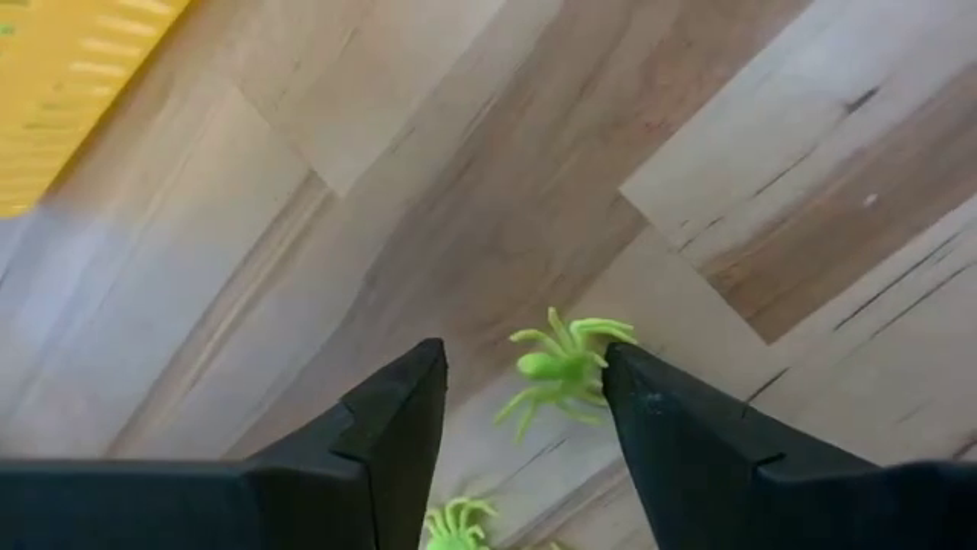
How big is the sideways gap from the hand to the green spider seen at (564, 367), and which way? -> right by 5 millimeters
